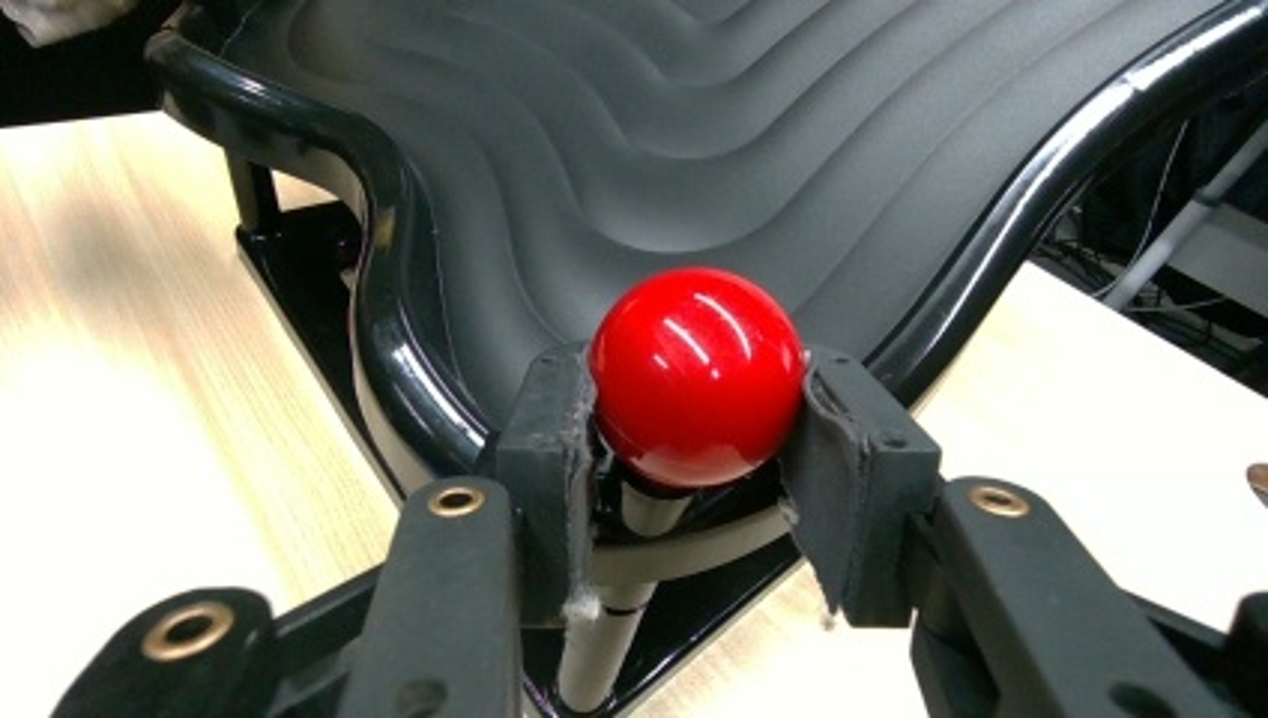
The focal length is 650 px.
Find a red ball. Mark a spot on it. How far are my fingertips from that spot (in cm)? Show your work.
Where the fingertips would meet: at (684, 408), depth: about 11.2 cm
Red ball: at (698, 363), depth: about 8.4 cm
Forward = object depth - fingertip depth = 8.4 - 11.2 = -2.8 cm
Right of the fingertips: about 0.0 cm
Down from the fingertips: about -0.8 cm
Straight-line distance = sqrt(forward^2 + right^2 + down^2) = sqrt((-2.8)^2 + 0.0^2 + (-0.8)^2) = 2.9 cm
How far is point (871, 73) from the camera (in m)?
0.163
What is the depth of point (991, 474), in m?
0.297
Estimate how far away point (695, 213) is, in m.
0.161
